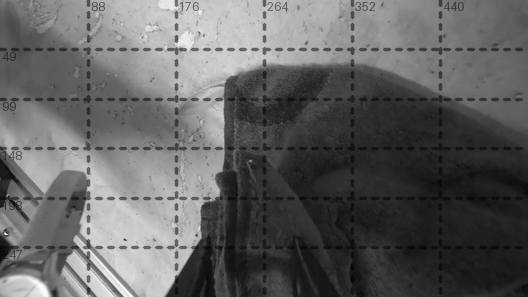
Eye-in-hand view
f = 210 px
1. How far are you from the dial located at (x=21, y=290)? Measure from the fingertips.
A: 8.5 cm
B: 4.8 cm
A
